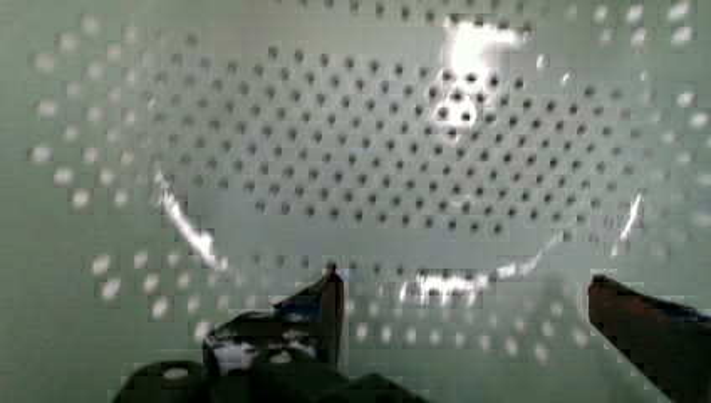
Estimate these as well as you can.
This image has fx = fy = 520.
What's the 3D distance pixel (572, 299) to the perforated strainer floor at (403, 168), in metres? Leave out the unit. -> 0.077
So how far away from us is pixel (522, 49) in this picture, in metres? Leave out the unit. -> 0.190
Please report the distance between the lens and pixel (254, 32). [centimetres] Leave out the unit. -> 19.3
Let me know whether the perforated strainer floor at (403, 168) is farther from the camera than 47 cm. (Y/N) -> N
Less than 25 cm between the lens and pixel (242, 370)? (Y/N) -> Y
